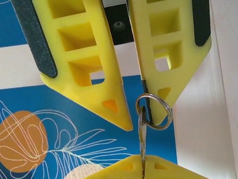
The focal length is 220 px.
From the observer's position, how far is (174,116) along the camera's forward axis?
53.7 cm

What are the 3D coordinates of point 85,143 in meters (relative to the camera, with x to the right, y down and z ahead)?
(-0.084, 0.137, 0.574)

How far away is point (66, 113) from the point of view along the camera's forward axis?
0.590 metres

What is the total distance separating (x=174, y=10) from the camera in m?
0.074

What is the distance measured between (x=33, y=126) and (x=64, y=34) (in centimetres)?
58.3

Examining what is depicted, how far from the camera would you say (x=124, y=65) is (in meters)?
0.591

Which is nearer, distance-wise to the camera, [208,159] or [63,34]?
[63,34]

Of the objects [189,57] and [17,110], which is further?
[17,110]

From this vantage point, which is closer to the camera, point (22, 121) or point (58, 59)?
point (58, 59)

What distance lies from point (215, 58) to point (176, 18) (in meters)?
0.505

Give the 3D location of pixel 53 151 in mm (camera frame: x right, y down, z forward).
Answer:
(-171, 160, 589)

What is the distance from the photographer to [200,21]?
73 millimetres

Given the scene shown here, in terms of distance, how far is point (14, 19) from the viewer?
651 millimetres

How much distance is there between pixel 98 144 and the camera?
22.31 inches

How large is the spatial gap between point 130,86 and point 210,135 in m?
0.234

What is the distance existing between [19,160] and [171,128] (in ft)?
1.337

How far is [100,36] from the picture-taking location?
0.072 m
